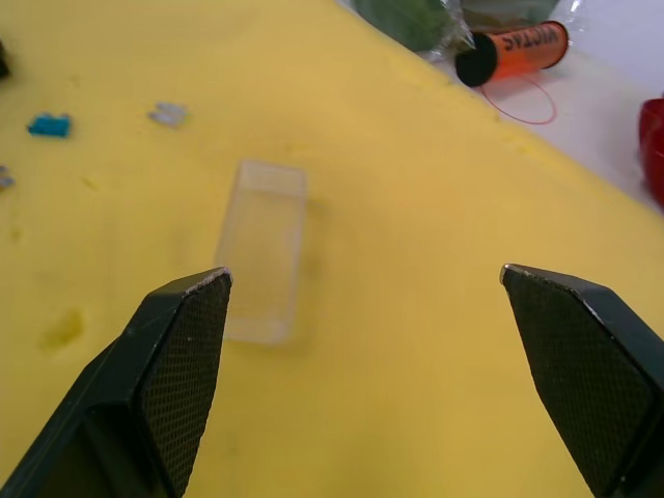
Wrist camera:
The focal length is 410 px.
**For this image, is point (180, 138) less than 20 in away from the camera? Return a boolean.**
True

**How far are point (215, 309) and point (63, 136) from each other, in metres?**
Around 0.20 m, point to point.

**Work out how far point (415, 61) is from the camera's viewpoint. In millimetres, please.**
The depth is 384 mm.

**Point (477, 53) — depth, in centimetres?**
Estimated at 40 cm.

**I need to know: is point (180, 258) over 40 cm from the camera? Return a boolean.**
False

